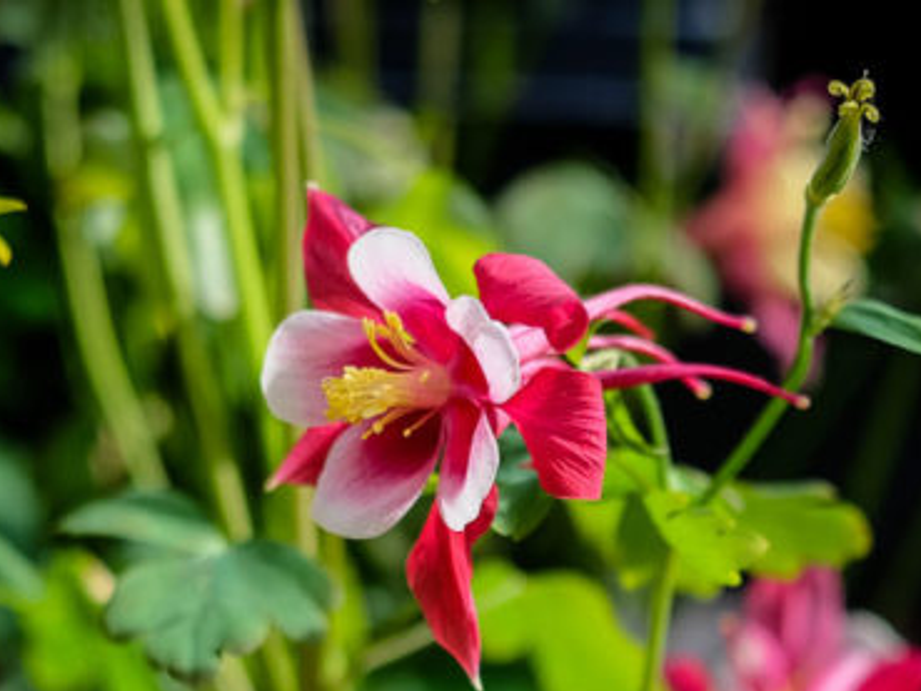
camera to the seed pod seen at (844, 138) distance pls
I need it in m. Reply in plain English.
In camera coordinates, the seed pod seen at (844, 138) has a depth of 0.242 meters.
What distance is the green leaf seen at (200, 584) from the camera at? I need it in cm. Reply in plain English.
The z-distance from the camera to the green leaf seen at (200, 584) is 28.9 centimeters.
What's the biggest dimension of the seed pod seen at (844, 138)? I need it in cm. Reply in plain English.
A ruler laid along the seed pod seen at (844, 138) would read about 1.5 centimeters.
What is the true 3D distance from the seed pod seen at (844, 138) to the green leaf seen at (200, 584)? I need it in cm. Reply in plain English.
The distance from the seed pod seen at (844, 138) to the green leaf seen at (200, 584) is 10.1 centimeters.
